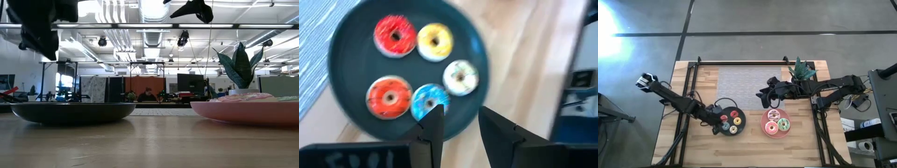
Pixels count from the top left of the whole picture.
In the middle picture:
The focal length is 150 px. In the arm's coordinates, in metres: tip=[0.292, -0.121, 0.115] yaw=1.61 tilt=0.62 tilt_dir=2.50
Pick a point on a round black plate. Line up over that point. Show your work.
Round black plate: at (355, 56)
Spot straight below the gripper: (426, 108)
Error right in the picture ≈ -0.088 m
Error up in the picture ≈ 0.064 m
Picture right, in the arm's axes = (cos(yaw), sin(yaw)) = (cos(1.61), sin(1.61)) = (-0.039, 0.999)
Picture up, in the arm's axes = (-sin(yaw), cos(yaw)) = (-0.999, -0.039)
Move = error right · picture right + error up · picture up = -0.088 · (-0.039, 0.999) + 0.064 · (-0.999, -0.039) = (-0.061, -0.090) m
Goal = tip + move = (0.292, -0.121) + (-0.061, -0.090) = (0.231, -0.211) m
Length of the move = √((-0.061)² + (-0.090)²) = 0.109 m
Already lined up (within 0.02 m)? 0.109 ≥ 0.02, so no
